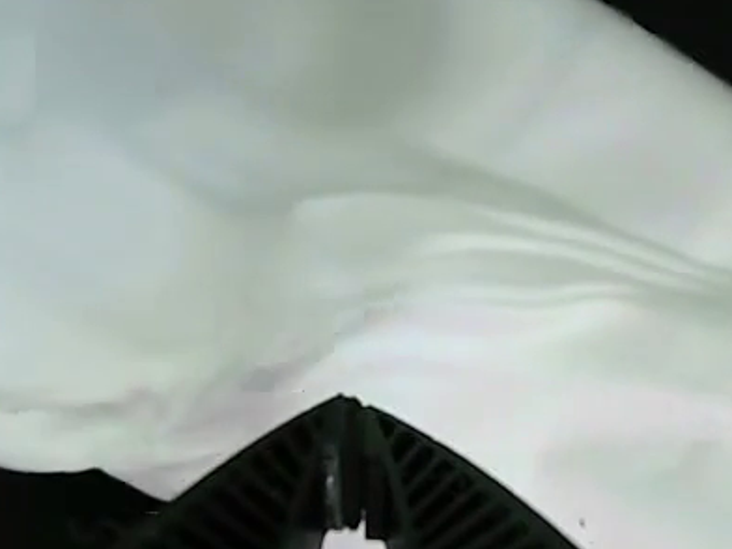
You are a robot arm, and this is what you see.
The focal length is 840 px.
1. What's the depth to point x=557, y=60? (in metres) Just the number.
0.161
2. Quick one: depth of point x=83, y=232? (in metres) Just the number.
0.161
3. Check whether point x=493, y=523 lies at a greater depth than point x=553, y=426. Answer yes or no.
no
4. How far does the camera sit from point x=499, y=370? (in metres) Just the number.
0.167
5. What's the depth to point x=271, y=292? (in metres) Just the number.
0.162
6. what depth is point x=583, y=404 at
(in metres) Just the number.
0.168
